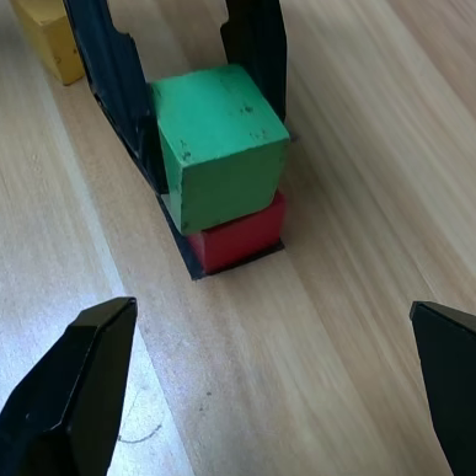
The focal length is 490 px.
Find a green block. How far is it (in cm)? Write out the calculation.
Location: (224, 142)
Endpoints: (207, 71), (237, 217)
Size in pixels = √((237 − 207)² + (217 − 71)²) = 149 px
Actual size ≈ 5.5 cm
Distance = focal length × actual size / size in pixels = 490 × 5.5 / 149 = 18.1 cm
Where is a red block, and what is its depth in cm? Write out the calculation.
Location: (222, 246)
Endpoints: (198, 257), (284, 214)
Size in pixels = √((284 − 198)² + (257 − 214)²) = 96 px
Actual size ≈ 4.4 cm
Distance = focal length × actual size / size in pixels = 490 × 4.4 / 96 = 22.5 cm
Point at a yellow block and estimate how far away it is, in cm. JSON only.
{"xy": [47, 43], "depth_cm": 25.5}
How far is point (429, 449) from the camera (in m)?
0.208
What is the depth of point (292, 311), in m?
0.233
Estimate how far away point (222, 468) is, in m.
0.203
